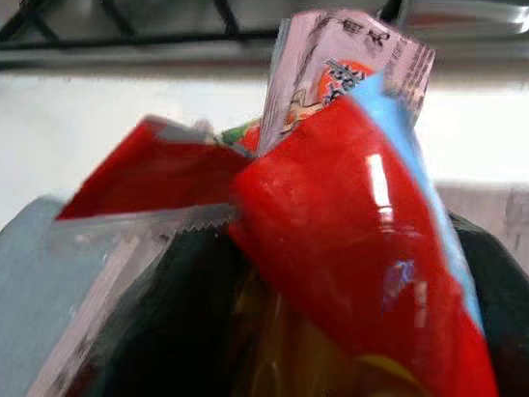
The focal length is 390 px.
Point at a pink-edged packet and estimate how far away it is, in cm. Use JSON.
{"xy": [354, 51], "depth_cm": 8.8}
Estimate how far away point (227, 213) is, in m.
0.07
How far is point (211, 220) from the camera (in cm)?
7.0
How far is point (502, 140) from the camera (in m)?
0.16
